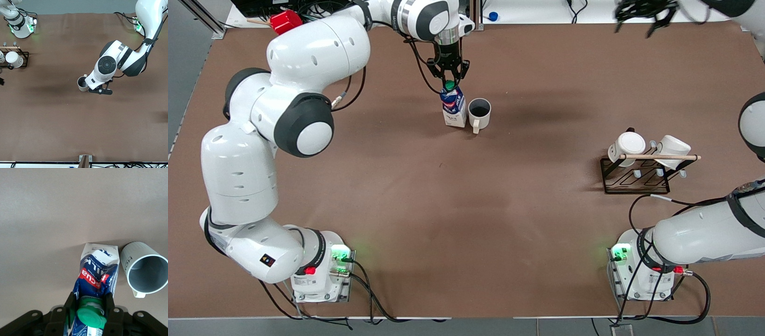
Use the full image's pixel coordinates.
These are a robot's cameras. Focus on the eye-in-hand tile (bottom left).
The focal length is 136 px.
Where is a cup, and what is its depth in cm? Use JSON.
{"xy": [148, 272], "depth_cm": 31.3}
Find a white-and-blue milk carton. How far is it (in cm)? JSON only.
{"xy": [97, 273], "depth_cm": 17.5}
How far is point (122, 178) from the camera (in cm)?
27.8
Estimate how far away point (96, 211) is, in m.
0.300
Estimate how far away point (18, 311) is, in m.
0.395
